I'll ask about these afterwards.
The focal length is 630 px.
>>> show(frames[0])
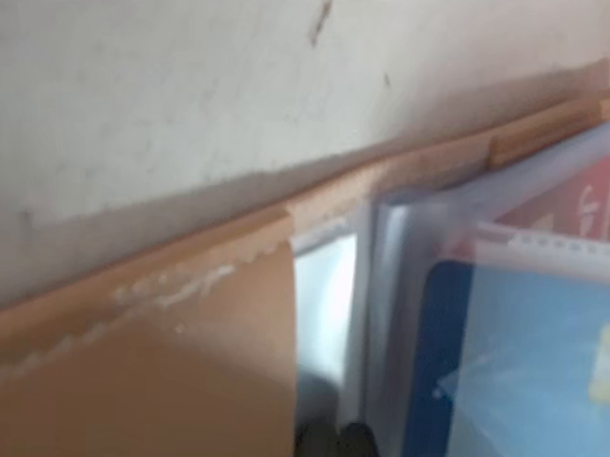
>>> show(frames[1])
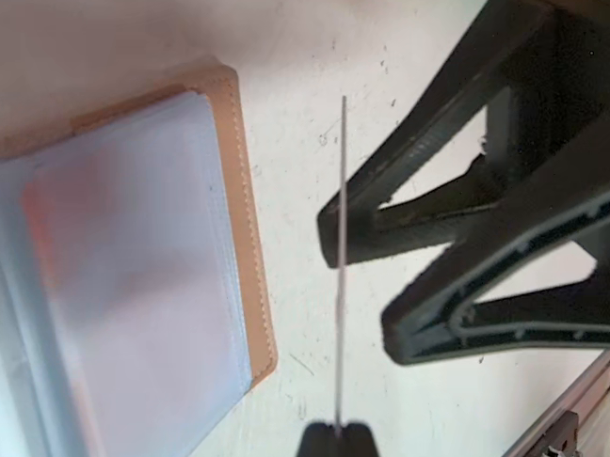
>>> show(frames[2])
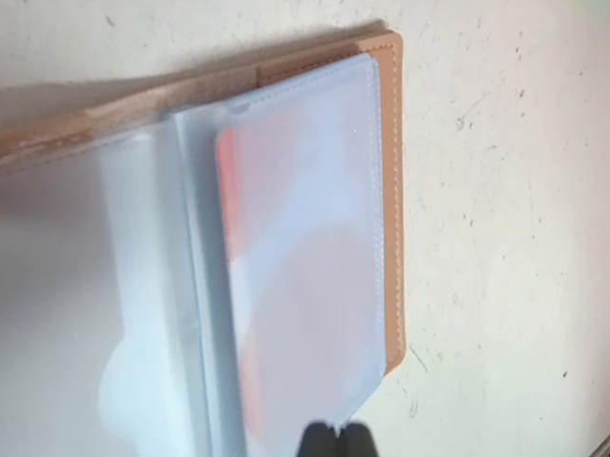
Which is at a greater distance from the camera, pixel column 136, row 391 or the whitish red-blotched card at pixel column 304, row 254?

The whitish red-blotched card at pixel column 304, row 254.

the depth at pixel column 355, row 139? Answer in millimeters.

162mm.

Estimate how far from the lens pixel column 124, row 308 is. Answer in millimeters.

127mm.

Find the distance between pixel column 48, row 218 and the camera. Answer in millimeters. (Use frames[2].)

111mm.

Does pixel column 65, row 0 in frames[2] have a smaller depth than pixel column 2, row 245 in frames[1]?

Yep.

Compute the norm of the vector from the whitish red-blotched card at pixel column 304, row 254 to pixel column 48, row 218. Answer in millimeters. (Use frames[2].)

66mm.

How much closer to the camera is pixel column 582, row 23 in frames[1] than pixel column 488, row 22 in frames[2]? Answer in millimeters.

84mm.

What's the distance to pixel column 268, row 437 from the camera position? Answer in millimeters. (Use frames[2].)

168mm.

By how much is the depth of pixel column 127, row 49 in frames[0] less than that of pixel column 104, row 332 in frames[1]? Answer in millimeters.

112mm.

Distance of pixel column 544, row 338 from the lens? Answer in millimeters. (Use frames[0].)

89mm.

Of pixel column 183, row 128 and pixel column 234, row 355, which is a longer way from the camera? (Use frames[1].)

Pixel column 234, row 355.

